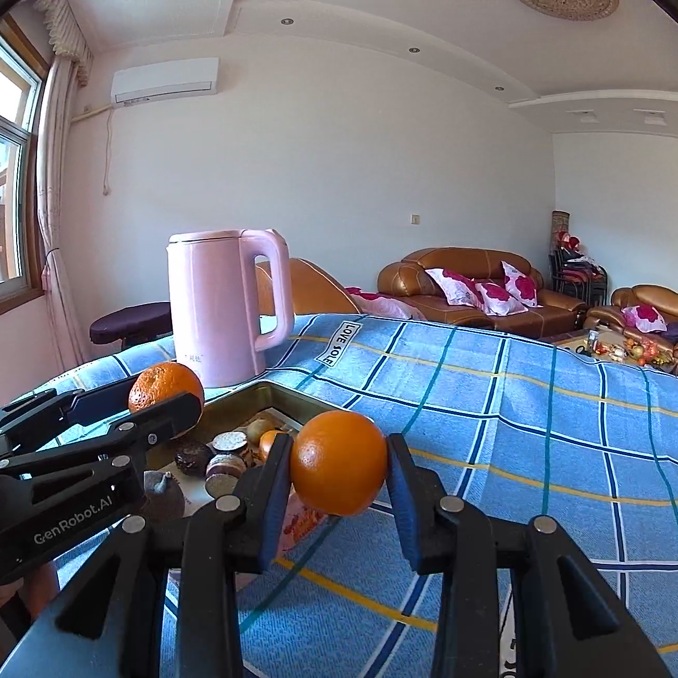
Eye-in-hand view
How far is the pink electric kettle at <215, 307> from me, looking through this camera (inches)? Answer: ~15.9 in
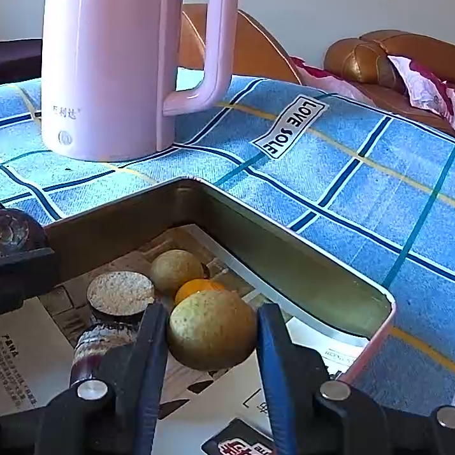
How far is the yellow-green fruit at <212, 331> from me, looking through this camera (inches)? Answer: ~4.2 in
